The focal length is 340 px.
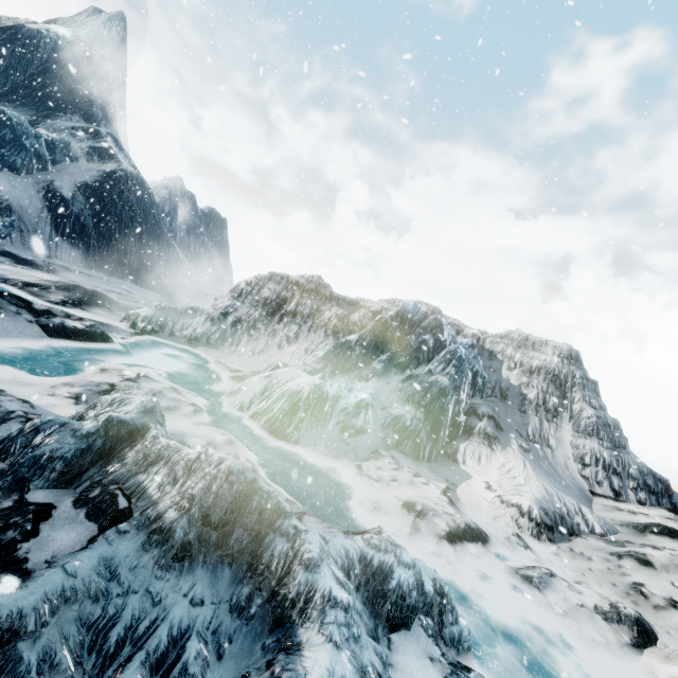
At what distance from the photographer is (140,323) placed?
44.8 feet

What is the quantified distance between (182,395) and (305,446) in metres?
3.21

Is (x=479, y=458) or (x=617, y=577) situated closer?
(x=617, y=577)

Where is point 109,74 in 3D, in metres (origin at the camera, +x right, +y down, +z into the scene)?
(-31.29, -36.06, 46.25)

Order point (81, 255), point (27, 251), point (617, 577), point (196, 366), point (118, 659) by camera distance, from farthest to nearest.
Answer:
point (81, 255) > point (27, 251) > point (196, 366) > point (617, 577) > point (118, 659)

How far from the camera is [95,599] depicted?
236 centimetres

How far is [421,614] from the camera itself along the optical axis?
11.5ft

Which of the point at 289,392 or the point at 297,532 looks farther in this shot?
the point at 289,392

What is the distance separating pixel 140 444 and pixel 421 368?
35.2 ft

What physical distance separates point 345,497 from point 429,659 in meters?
3.41

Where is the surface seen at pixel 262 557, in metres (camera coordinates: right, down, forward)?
(-0.68, 1.93, 3.00)

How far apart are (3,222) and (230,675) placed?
32.5 meters

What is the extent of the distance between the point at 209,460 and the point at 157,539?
2.46ft

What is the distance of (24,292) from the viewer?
12961 millimetres

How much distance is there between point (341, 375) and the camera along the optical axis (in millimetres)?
12305

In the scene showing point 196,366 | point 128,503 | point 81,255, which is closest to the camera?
point 128,503

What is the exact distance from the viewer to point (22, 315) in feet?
28.6

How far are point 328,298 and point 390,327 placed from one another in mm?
4980

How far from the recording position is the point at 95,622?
7.47 ft

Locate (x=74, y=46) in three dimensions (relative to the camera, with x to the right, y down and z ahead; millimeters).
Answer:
(-33673, -37317, 43188)

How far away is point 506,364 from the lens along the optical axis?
582 inches

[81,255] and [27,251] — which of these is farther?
[81,255]

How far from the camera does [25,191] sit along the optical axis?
86.5 ft
